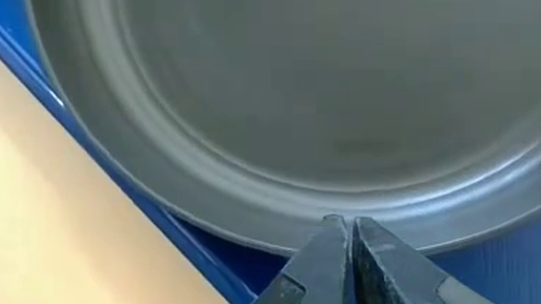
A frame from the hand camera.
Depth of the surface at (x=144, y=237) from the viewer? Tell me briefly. 20.3 centimetres, roughly.
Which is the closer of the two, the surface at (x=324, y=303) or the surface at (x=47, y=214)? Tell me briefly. The surface at (x=324, y=303) sits closer.
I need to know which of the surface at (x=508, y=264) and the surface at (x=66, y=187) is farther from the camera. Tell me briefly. The surface at (x=66, y=187) is more distant.
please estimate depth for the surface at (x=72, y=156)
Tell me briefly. Around 21.5 centimetres.
